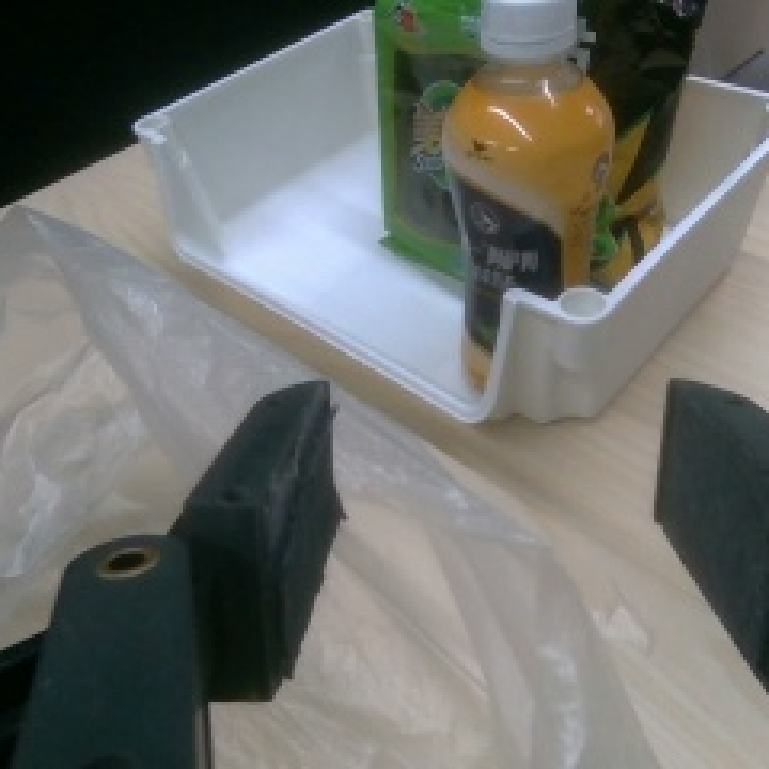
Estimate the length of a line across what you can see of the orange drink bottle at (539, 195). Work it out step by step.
Actual span ≈ 5.5 cm
Edges: (453, 195), (607, 195)
Apparent span = 607 - 453 = 154 px
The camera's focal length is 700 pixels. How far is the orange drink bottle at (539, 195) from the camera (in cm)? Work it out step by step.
Distance = focal length * actual span / apparent span = 700 * 5.5 / 154 = 25.0 cm
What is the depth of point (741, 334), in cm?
33.4
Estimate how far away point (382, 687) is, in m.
0.236
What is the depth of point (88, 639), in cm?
5.6
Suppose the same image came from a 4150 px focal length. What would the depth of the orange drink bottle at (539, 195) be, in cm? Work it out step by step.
Distance = focal length * actual span / apparent span = 4150 * 5.5 / 154 = 148.2 cm
